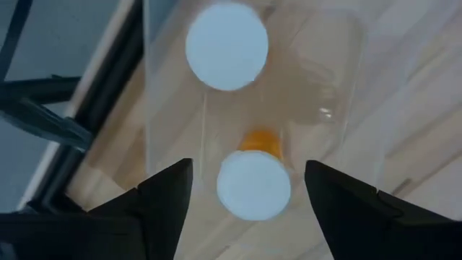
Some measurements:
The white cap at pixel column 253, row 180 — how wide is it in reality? Just about 4.3cm.
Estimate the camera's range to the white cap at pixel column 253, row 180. The camera is 13.8cm from the white cap at pixel column 253, row 180.
